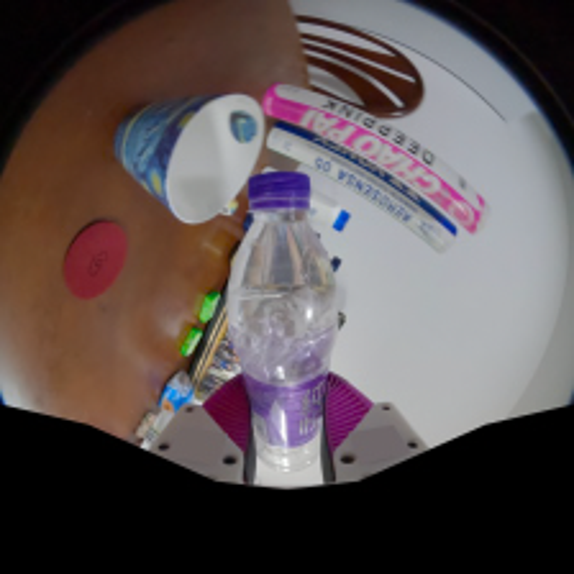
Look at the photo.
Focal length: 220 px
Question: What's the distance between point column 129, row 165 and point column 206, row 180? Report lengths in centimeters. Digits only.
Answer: 6.7

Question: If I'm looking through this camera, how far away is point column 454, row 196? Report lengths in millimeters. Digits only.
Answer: 224

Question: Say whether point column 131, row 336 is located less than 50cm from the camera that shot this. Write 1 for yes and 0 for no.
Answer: 1

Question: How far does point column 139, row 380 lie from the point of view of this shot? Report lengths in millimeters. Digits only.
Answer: 372

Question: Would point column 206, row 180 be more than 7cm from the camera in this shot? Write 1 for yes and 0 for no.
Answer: 1

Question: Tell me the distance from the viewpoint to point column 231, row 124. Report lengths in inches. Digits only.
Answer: 5.4

